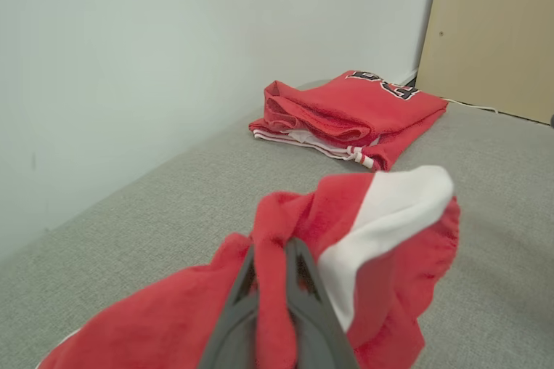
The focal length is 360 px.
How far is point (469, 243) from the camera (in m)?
0.275
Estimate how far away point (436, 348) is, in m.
0.207
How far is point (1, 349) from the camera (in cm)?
21.3
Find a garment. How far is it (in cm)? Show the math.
Pixel: (360, 117)
Edge pixels: (264, 92), (421, 134)
Apparent span = sqrt((421 - 264)^2 + (134 - 92)^2) = 163 px
Physical span: about 18.8 cm
Distance from the camera = focal length * physical span / apparent span = 360 * 18.8 / 163 = 41.5 cm
